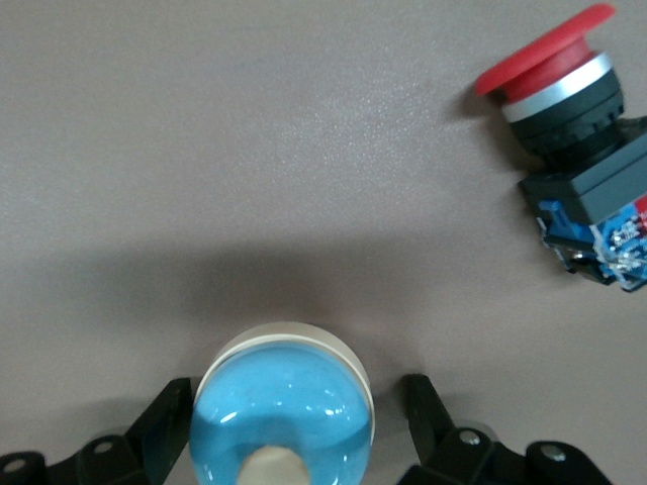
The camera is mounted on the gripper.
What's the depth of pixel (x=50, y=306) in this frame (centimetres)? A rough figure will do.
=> Roughly 14 cm.
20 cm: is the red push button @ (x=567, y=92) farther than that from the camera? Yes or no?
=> No.
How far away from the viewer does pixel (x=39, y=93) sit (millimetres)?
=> Maybe 133 mm.
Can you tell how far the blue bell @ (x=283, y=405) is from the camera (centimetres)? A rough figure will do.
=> Around 11 cm.
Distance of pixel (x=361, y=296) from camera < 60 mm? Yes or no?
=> No.
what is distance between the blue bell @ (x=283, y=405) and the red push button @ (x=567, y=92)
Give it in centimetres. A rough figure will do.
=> That's roughly 12 cm.
